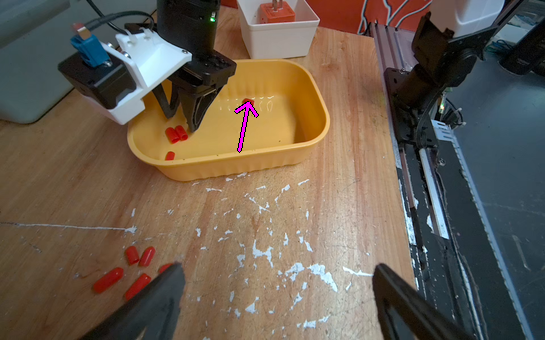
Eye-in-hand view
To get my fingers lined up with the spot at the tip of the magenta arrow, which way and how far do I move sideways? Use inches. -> left by 1.9
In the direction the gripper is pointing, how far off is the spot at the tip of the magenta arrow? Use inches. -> 11.2
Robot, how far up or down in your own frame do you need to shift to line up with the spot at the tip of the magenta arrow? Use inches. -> up by 1.1
